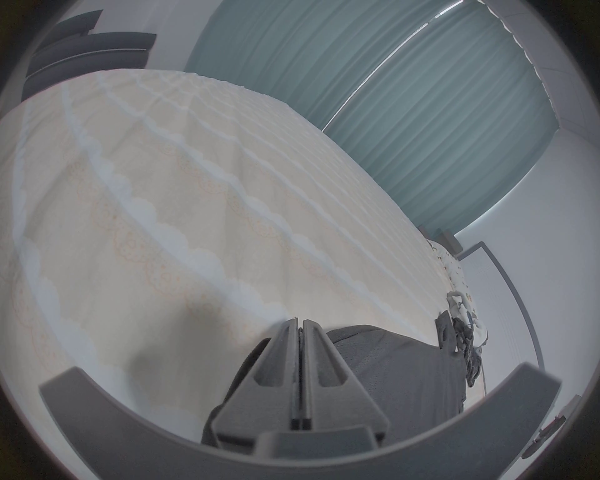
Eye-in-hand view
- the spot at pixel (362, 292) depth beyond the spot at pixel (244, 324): 88 millimeters
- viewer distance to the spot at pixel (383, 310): 177 millimeters
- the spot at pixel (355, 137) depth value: 1133 millimeters
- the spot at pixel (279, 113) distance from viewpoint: 503 millimeters
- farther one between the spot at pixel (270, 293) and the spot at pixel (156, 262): the spot at pixel (270, 293)
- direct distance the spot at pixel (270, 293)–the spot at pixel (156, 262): 72 millimeters
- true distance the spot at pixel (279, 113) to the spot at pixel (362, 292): 637 millimeters
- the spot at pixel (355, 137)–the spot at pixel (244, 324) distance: 1452 millimeters
